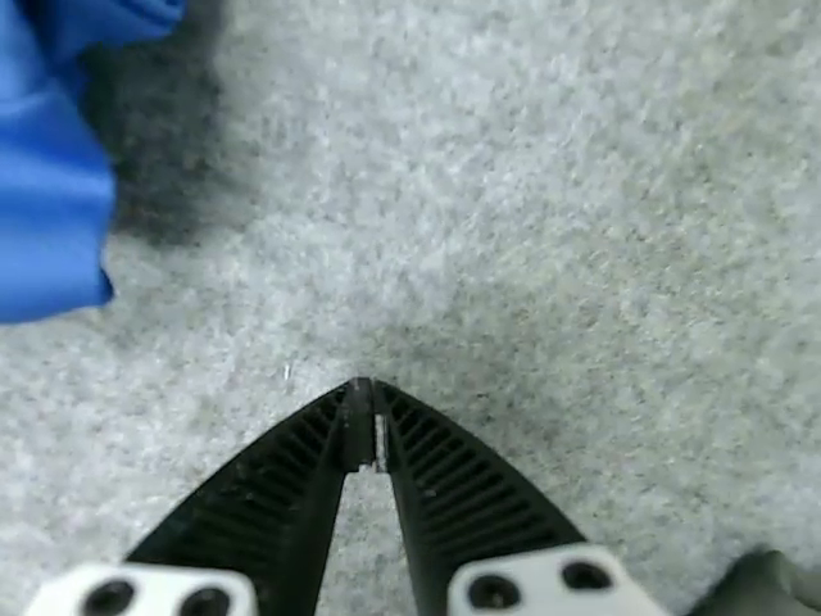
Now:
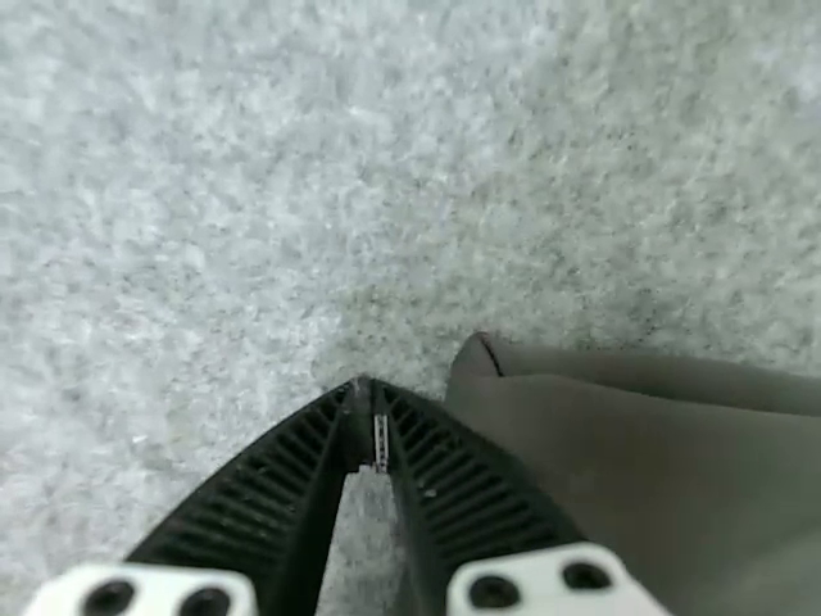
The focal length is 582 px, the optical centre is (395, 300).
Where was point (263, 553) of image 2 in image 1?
on the gripper
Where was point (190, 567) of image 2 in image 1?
on the gripper
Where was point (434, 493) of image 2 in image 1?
on the gripper
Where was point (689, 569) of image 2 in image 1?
out of view
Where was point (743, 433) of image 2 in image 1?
out of view
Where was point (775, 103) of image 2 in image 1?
out of view
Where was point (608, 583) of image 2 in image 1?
on the gripper
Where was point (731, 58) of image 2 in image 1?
out of view
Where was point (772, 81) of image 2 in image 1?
out of view
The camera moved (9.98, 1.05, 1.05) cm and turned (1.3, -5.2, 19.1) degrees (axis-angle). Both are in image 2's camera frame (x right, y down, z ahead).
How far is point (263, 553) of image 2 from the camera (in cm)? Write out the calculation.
In image 1: it moves with the camera, so can't triangulate
Depth: about 8.1 cm
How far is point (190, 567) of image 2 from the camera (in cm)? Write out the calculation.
In image 1: it moves with the camera, so can't triangulate
Depth: about 7.8 cm
